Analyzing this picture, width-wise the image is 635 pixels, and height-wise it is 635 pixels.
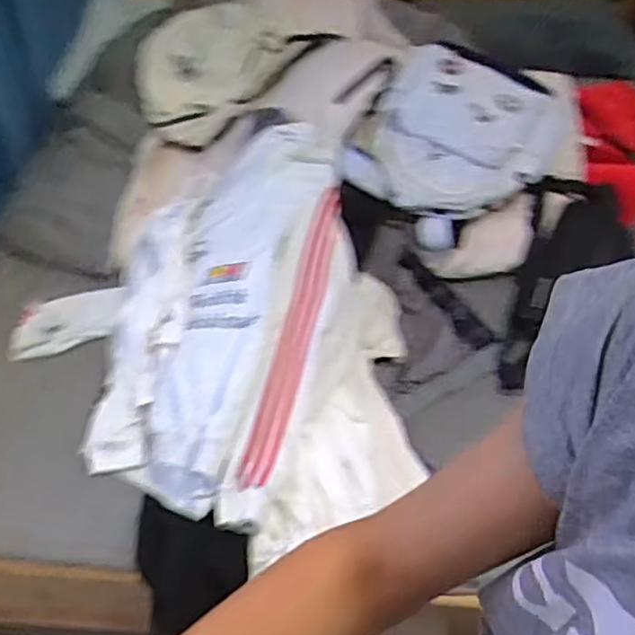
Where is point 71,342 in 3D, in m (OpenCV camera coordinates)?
(-0.523, 0.053, 1.401)

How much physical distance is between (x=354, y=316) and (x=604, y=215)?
623 mm

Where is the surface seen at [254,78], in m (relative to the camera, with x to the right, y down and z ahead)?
(-0.157, -0.598, 1.648)

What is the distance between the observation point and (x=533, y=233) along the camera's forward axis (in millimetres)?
1392

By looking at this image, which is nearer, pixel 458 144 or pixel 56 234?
pixel 458 144

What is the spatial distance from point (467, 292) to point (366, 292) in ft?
0.839

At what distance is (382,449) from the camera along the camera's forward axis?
44.41 inches

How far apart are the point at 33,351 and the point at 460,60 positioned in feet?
3.576

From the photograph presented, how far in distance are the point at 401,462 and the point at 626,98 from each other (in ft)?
3.091

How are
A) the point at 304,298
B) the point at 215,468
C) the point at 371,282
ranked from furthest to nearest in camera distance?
1. the point at 371,282
2. the point at 304,298
3. the point at 215,468

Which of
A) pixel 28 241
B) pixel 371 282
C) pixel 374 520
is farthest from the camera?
pixel 28 241

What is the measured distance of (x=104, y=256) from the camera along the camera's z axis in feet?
4.898

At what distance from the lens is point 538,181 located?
4.485ft

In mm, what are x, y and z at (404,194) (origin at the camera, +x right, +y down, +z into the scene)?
(176, -248, 1326)

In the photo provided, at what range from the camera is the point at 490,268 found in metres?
1.405

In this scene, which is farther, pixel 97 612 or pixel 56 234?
pixel 56 234

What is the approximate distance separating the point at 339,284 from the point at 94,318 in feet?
1.845

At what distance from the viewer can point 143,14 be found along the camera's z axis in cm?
200.4

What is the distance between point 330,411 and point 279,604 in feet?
2.327

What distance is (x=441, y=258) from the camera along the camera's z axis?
4.486 feet

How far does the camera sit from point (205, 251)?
131.4cm

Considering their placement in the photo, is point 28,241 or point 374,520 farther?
point 28,241

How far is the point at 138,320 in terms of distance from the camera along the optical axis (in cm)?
131.8
